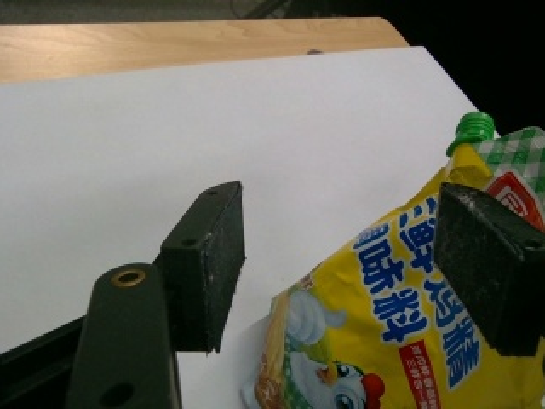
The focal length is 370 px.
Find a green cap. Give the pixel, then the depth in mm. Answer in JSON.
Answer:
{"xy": [476, 128], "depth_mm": 157}

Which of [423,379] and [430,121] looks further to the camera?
[430,121]

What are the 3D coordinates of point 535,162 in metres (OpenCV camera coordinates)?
(0.095, -0.015, 0.125)

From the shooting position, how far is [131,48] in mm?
365

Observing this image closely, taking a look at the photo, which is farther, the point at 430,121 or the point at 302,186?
the point at 430,121

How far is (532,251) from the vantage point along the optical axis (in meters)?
0.07

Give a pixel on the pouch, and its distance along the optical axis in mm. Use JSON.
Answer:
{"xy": [402, 314], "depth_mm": 152}

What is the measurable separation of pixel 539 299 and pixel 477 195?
0.101 feet

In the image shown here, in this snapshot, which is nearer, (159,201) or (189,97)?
(159,201)

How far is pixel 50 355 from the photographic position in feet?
0.22

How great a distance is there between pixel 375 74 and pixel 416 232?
39.4 cm

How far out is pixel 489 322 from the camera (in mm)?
75

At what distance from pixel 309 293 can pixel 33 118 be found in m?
0.23

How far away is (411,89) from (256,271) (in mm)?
382

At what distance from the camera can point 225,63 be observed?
379mm

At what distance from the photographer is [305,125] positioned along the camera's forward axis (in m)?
0.38

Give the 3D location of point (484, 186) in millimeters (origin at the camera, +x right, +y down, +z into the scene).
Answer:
(85, -7, 141)

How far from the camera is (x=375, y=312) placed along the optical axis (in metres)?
0.16

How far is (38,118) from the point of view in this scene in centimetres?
26.9
